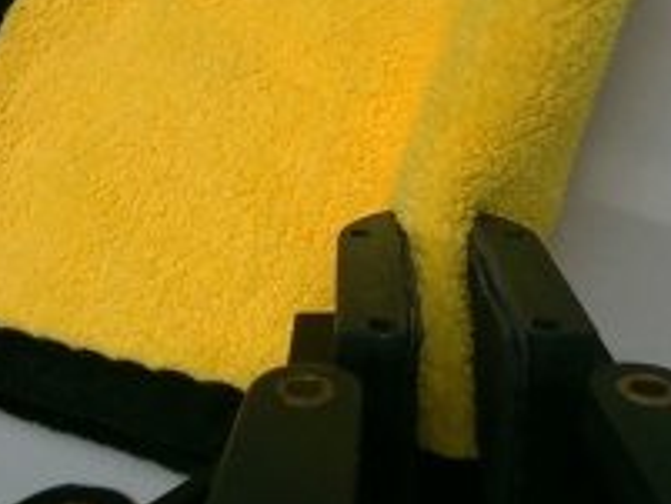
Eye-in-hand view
depth from camera for the point at (x=131, y=205)
Use centimetres.
Answer:
15.0
depth from camera for the point at (x=432, y=88)
Use centimetres.
Answer:
11.3
depth from camera for the point at (x=499, y=15)
Use centimetres.
Answer:
10.2
